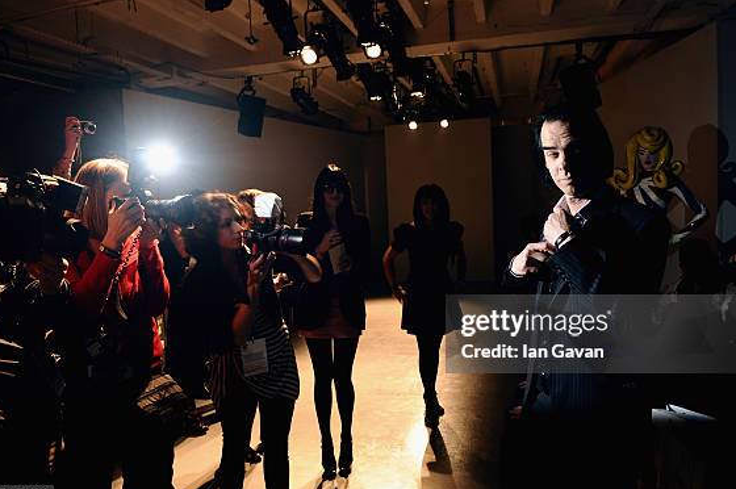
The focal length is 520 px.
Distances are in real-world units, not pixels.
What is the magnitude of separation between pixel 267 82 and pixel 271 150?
113 cm

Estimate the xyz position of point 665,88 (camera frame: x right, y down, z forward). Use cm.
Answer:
(291, -152, 501)

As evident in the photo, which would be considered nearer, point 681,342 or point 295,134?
point 681,342

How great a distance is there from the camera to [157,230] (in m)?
1.80

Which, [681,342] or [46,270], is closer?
[46,270]

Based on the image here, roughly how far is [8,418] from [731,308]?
3990 mm

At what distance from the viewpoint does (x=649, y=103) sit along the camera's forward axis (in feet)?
17.7

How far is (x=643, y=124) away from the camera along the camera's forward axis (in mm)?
5600

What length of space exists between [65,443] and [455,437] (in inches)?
81.4

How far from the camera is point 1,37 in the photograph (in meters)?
4.36

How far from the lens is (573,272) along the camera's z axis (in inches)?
51.0

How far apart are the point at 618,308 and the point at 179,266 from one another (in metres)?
2.43

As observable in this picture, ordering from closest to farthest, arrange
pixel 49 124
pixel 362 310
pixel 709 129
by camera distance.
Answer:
pixel 362 310 → pixel 709 129 → pixel 49 124

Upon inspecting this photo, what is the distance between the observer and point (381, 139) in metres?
10.8

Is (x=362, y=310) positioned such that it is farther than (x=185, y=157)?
No

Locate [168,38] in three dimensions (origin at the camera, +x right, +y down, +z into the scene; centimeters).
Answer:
(-194, -200, 504)

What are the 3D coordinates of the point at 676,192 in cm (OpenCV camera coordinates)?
(215, -36, 358)

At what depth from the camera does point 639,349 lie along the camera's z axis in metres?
1.32

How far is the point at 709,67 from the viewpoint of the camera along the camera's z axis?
4270mm

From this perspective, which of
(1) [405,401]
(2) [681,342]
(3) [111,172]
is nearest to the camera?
(3) [111,172]

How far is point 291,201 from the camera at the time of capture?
844cm

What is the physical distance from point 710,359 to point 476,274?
20.5 feet

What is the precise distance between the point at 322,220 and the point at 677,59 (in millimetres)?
4116
